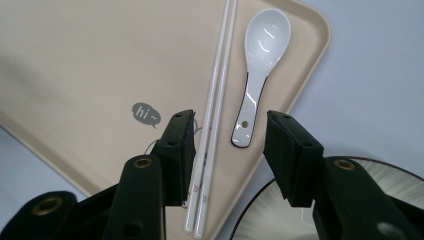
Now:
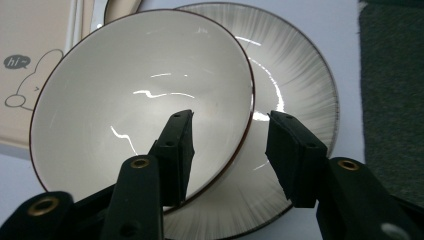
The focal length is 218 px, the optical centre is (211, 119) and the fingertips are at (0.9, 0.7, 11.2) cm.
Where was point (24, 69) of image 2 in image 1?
[153, 128]
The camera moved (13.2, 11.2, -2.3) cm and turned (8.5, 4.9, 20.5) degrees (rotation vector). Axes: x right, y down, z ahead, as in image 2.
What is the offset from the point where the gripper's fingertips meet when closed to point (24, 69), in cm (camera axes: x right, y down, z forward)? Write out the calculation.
In image 1: (153, 128)
Lens distortion: small
With the camera's turn undone = (153, 128) rotated by (-8.5, -4.9, -20.5) degrees = (144, 185)
Disparity in x = 144 − 24 = 120 px
Pixels from centre = 144 − 211 = -67 px
Depth = (focal length × move right − pixels from centre × move ahead) ÷ disparity = (218 × 13.2 − (-67) × (-2.3)) ÷ 120 = (2877.6 − 154.1) ÷ 120 = 2723.5 ÷ 120 = 22.7 cm
Right of the camera ≈ -19.7 cm
Down from the camera ≈ -5.3 cm
Offset = (right, down, depth) − fingertips = (-19.7, -5.3, 22.7) − (0.9, 0.7, 11.2) = (-20.6, -6.0, 11.5) cm
Would the fingertips close on that exact spot? no
